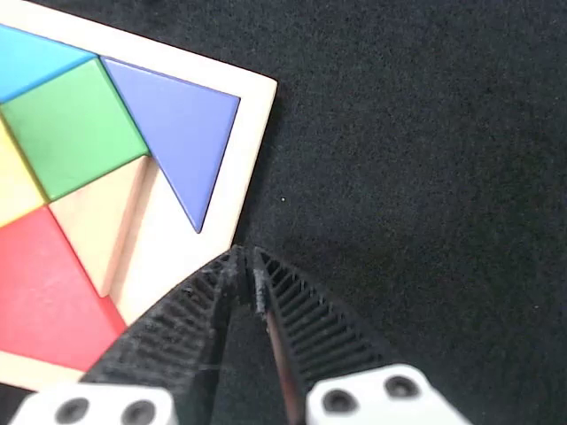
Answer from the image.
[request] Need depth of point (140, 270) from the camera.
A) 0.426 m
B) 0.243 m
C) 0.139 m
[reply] C
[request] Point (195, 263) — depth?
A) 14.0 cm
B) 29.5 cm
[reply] A
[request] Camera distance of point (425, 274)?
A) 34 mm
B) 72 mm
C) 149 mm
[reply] C
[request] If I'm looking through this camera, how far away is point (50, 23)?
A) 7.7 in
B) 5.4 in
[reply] B
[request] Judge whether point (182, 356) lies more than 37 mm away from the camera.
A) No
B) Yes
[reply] B
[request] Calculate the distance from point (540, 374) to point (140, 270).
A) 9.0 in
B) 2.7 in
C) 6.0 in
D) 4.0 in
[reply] C
